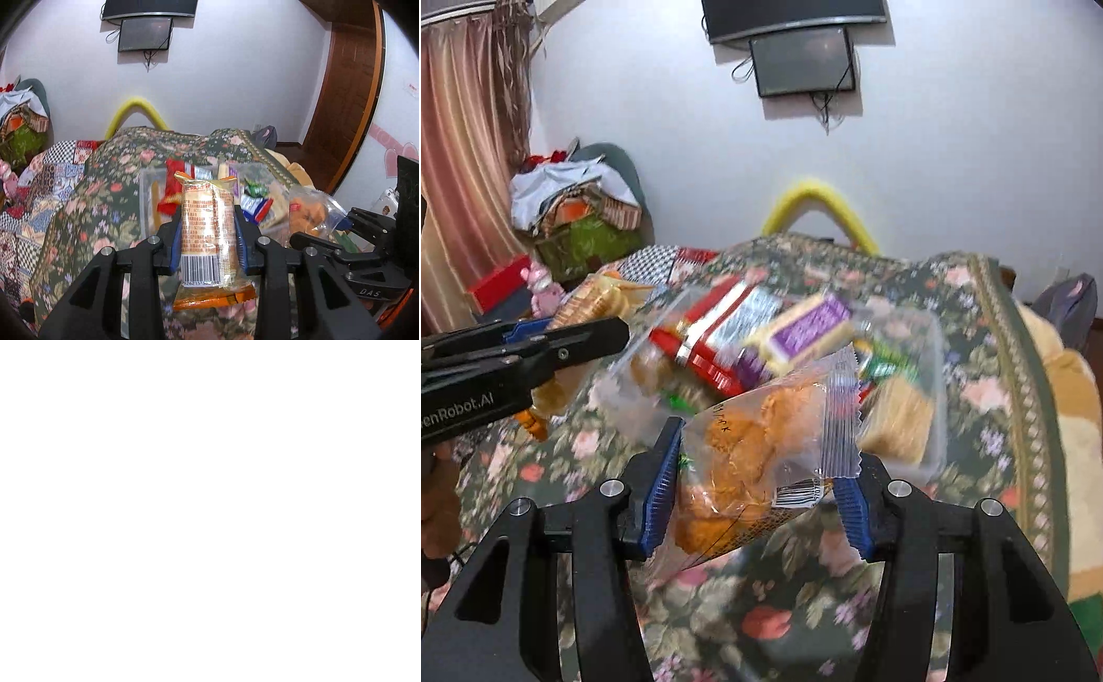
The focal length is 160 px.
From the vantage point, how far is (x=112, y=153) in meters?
0.443

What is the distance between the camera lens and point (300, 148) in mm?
2099

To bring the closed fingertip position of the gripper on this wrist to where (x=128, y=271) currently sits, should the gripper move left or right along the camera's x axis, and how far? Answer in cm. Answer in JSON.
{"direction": "left", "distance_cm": 4.1}

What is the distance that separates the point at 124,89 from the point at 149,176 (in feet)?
3.931

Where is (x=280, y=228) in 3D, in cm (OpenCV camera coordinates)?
(10.7, 9.1, 21.7)

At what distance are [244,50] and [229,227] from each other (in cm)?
157.7

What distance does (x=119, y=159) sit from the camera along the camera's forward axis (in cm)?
41.7

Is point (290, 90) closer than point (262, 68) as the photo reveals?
No

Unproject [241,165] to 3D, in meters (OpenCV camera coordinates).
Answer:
(0.064, -0.007, 0.332)

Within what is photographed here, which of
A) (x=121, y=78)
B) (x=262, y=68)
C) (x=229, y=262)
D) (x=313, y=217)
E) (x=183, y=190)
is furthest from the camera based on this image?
(x=262, y=68)

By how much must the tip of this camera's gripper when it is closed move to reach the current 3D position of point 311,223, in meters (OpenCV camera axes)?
(0.105, 0.021, 0.004)

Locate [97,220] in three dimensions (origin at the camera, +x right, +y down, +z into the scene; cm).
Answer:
(-21.3, 9.6, 23.9)

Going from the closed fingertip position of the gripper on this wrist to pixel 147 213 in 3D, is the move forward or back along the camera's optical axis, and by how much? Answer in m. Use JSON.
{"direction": "forward", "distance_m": 0.070}

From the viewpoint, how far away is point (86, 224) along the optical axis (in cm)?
22.3

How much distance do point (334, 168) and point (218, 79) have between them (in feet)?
5.543

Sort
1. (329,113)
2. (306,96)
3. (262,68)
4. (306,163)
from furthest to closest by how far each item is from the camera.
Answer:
(306,163) → (306,96) → (329,113) → (262,68)

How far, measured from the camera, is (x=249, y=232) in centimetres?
8.8

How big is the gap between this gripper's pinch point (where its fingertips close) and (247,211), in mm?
126

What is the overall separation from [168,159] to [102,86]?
3.760 feet

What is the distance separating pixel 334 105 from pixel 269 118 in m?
0.918

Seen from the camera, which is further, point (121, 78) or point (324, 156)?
point (324, 156)

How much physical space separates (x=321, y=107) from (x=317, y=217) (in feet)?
7.204

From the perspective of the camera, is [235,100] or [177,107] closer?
[177,107]

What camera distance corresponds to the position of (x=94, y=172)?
0.377 meters

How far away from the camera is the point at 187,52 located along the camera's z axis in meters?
1.052

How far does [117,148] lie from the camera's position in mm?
463

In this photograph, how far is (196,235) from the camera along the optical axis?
0.312 feet
